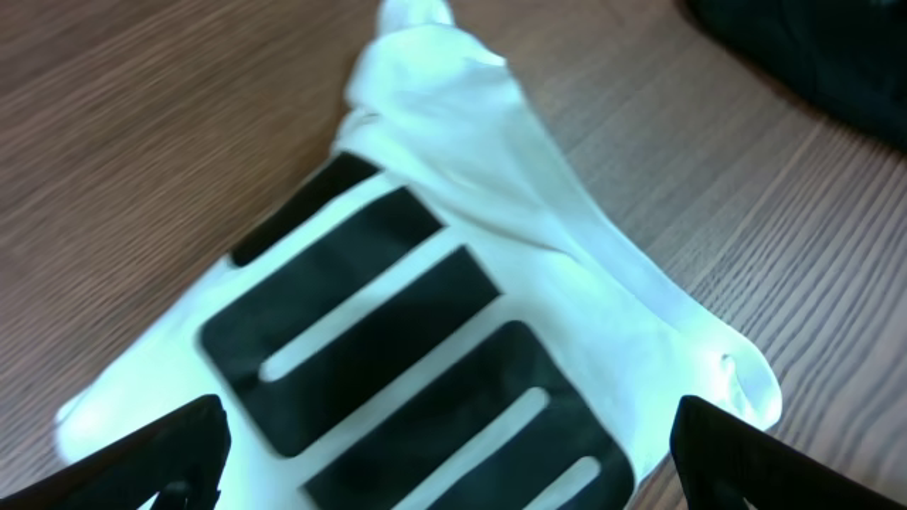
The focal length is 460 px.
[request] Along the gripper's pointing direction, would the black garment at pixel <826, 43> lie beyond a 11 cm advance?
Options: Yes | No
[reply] Yes
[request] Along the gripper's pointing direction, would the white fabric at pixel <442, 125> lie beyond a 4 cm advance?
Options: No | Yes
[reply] Yes
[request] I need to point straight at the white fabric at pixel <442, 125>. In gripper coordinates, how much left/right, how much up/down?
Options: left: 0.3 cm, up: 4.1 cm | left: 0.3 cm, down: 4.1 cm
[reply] left: 0.3 cm, up: 4.1 cm
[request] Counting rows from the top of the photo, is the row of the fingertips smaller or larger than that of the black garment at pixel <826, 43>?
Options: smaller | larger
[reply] larger
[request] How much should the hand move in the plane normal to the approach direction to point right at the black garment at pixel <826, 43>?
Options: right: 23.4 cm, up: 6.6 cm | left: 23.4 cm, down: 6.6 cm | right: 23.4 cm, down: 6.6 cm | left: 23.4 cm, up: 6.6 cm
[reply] right: 23.4 cm, up: 6.6 cm
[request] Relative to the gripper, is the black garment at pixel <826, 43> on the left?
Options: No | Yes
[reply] No
